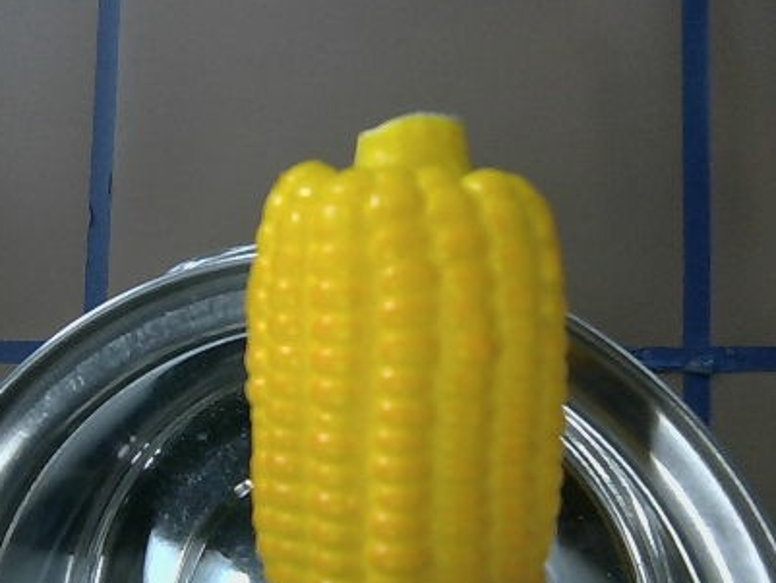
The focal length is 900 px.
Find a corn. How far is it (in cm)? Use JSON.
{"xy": [409, 297], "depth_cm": 12.3}
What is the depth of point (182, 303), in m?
0.24
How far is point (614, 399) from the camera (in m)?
0.23
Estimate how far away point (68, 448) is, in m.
0.26
